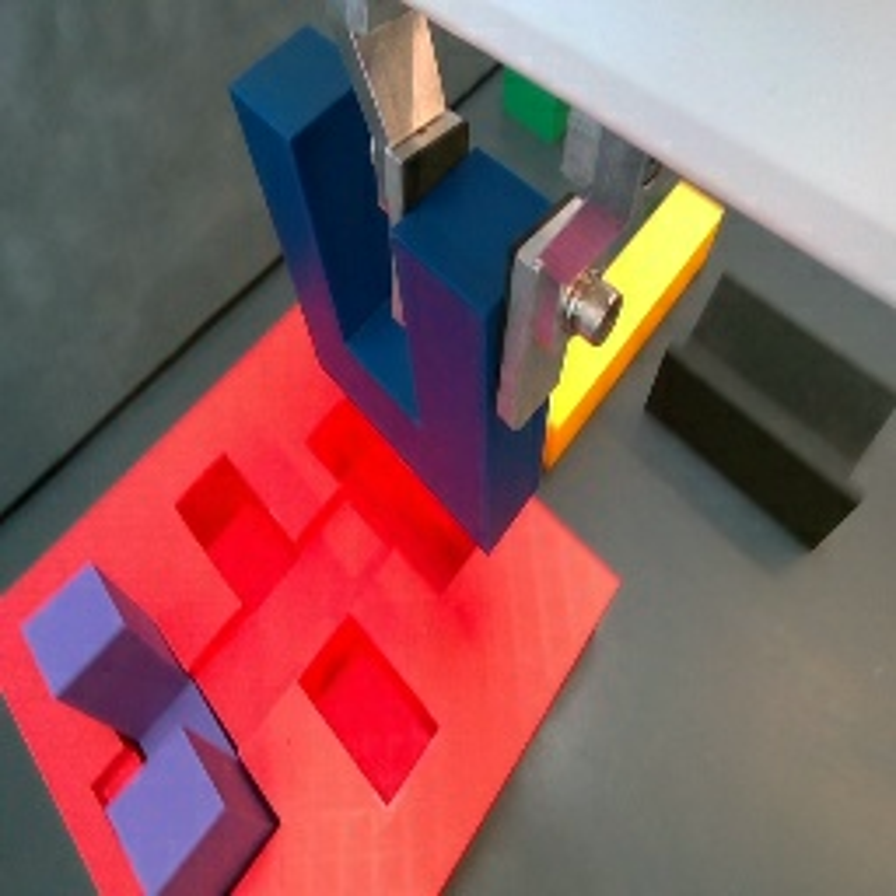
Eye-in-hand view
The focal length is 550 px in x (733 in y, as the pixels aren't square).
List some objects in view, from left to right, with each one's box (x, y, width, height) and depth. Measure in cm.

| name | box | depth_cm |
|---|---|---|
| red board | [0, 312, 616, 584] | 29.6 |
| purple U-shaped block | [24, 567, 252, 329] | 18.5 |
| green block | [504, 66, 66, 78] | 48.6 |
| yellow block | [542, 182, 182, 287] | 38.4 |
| black L-shaped block | [648, 276, 248, 270] | 36.6 |

